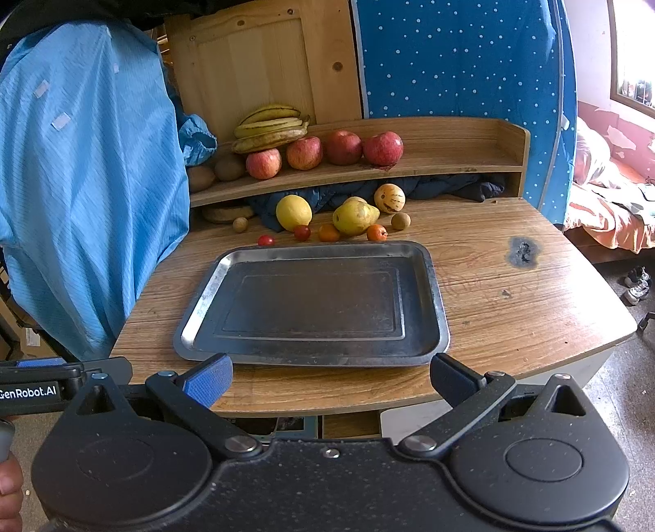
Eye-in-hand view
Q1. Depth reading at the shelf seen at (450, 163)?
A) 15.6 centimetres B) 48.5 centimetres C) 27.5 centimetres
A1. B)

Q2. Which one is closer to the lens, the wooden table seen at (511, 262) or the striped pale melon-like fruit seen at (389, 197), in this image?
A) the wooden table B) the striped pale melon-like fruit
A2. A)

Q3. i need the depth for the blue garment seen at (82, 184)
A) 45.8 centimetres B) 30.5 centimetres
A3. B)

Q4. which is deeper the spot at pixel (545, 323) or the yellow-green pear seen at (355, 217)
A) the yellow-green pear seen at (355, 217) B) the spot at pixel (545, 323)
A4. A)

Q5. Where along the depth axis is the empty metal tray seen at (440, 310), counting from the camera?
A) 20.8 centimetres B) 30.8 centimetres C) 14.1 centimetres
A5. B)

